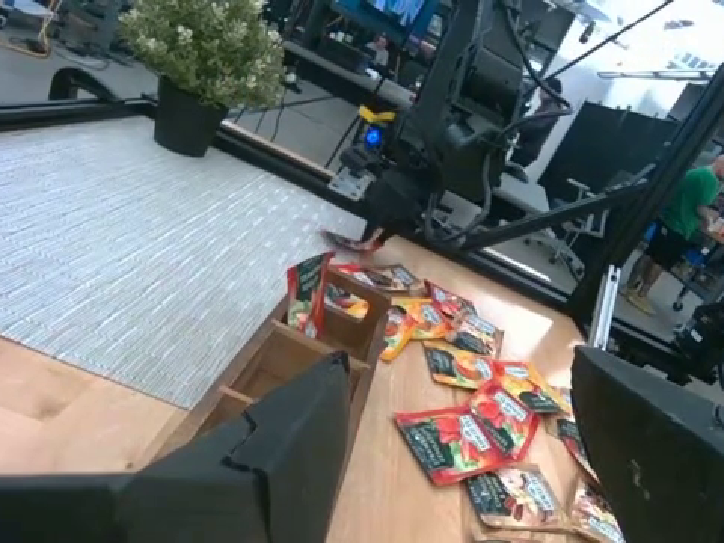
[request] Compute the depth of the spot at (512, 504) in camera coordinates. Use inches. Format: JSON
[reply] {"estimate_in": 12.7}
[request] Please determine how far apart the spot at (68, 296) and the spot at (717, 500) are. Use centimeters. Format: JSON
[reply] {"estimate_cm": 37.4}
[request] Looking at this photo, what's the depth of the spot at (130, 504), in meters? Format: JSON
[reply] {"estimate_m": 0.039}
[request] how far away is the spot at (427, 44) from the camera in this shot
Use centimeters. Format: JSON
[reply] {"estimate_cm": 151.9}
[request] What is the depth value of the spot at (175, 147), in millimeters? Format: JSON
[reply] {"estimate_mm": 655}
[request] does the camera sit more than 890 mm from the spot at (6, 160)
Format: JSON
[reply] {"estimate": false}
